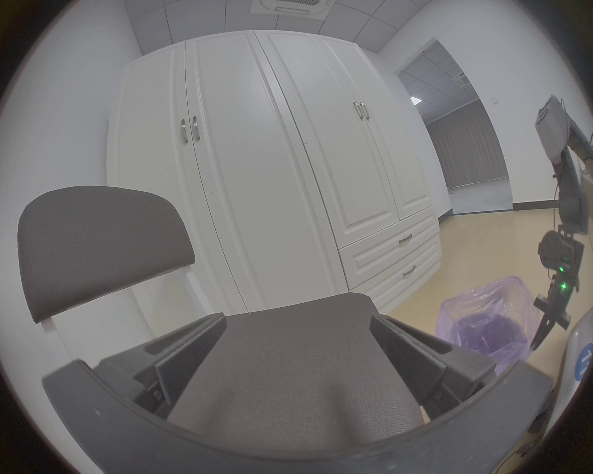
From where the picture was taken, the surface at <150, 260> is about 24.4 centimeters away.
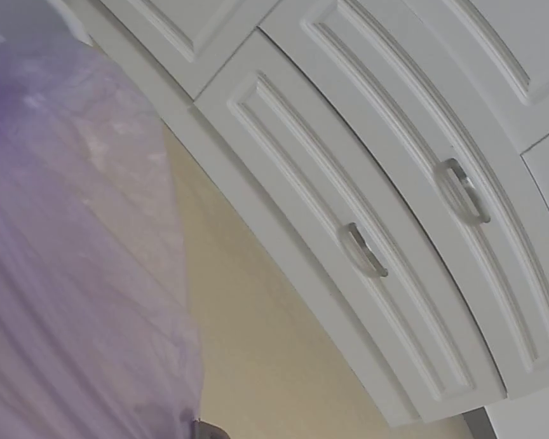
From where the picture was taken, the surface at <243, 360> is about 44.8 centimeters away.
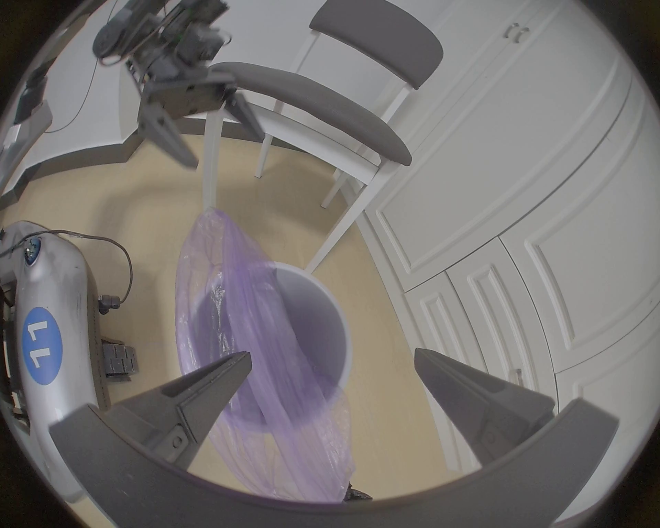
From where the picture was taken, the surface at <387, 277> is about 70.2 centimeters away.
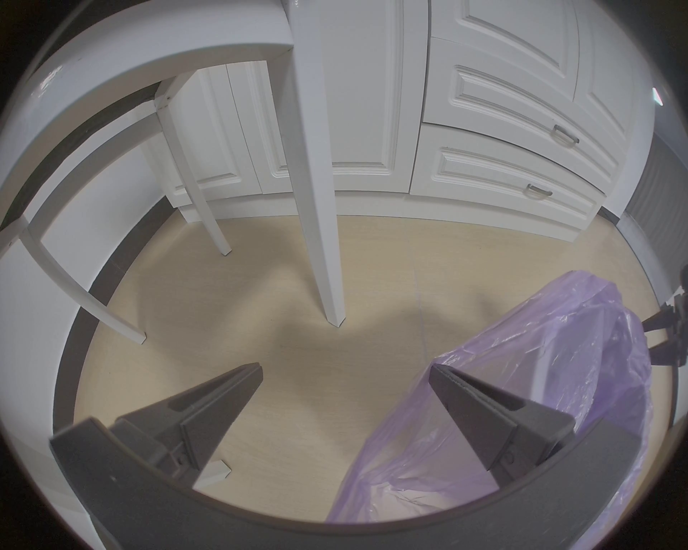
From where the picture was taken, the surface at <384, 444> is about 20.2 centimeters away.
